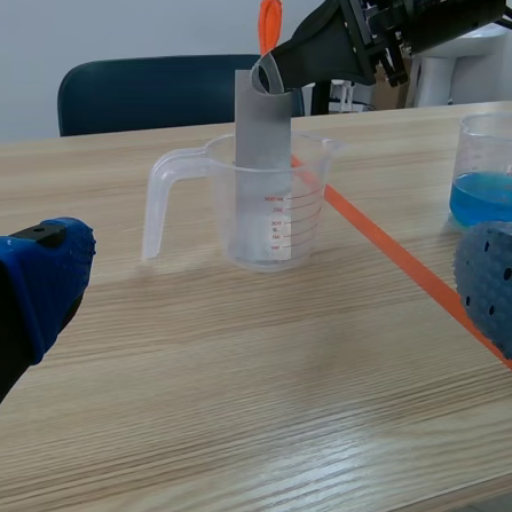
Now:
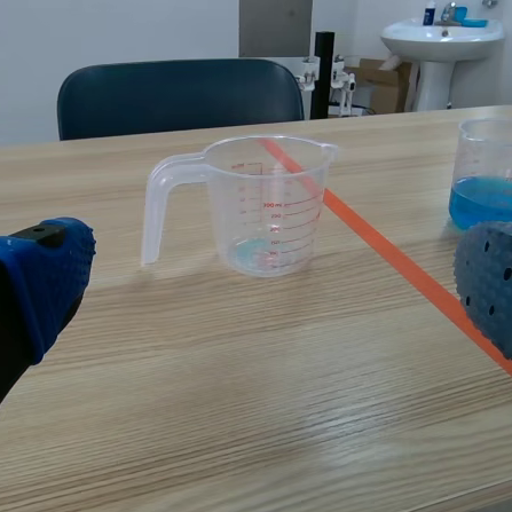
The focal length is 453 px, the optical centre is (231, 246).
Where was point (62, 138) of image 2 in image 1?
[62, 134]
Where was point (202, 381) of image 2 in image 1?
[203, 376]
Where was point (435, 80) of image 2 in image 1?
[436, 76]
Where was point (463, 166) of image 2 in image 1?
[464, 162]
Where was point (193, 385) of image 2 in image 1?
[194, 379]
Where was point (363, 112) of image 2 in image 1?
[364, 108]
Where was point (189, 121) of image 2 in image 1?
[190, 117]
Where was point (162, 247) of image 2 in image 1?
[163, 243]
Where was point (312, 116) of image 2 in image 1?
[312, 112]
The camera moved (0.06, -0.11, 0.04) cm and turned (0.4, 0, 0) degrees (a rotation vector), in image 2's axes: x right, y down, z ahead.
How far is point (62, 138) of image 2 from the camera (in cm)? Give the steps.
Match in image 1: (62, 134)
Lens distortion: small
Corrected for the turn = (62, 134) rotated by (-0.4, 0, 0) degrees = (62, 137)
Shift in y = 137 - 138 = -1 px, too small to triangulate
Depth by eye: about 75.2 cm
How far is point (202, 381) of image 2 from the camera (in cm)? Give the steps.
Match in image 1: (203, 376)
Lens distortion: small
Corrected for the turn = (203, 376) rotated by (-0.4, 0, 0) degrees = (203, 379)
Shift in y = 379 - 381 = -2 px, too small to triangulate
Depth by eye: about 24.9 cm
